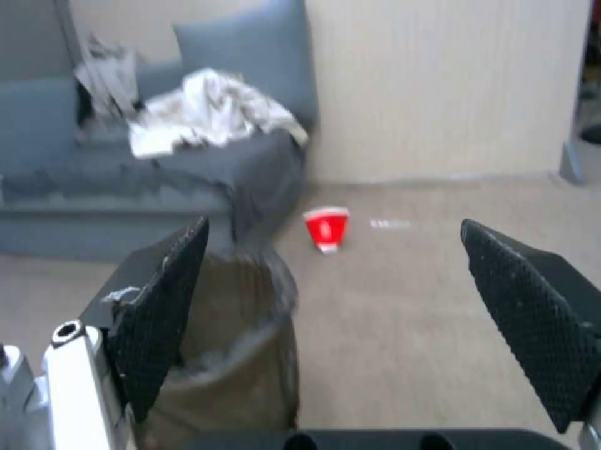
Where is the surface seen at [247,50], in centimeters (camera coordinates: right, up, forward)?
(-23.6, 59.6, 136.1)

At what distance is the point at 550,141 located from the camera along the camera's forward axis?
128.4 cm

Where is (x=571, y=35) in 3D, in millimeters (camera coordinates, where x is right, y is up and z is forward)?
(1037, 557, 1170)

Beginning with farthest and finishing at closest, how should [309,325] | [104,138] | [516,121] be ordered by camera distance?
1. [104,138]
2. [516,121]
3. [309,325]

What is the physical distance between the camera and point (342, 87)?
1449 millimetres

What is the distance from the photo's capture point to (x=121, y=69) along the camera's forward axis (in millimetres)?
1597

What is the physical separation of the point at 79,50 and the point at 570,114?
2484 millimetres

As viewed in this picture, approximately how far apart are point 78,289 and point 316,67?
1194 mm

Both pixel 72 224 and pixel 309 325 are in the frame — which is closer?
pixel 309 325

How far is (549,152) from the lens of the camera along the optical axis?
1.29 m

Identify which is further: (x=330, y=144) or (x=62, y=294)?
(x=330, y=144)

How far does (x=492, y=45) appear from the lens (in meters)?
1.24

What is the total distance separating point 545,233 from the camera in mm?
967

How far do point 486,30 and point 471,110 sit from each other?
9.34 inches

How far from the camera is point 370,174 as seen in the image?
5.030 feet

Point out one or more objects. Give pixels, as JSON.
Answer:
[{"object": "trash can", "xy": [244, 337]}]

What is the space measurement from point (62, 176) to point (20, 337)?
1.469ft

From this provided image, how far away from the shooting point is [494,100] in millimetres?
1295
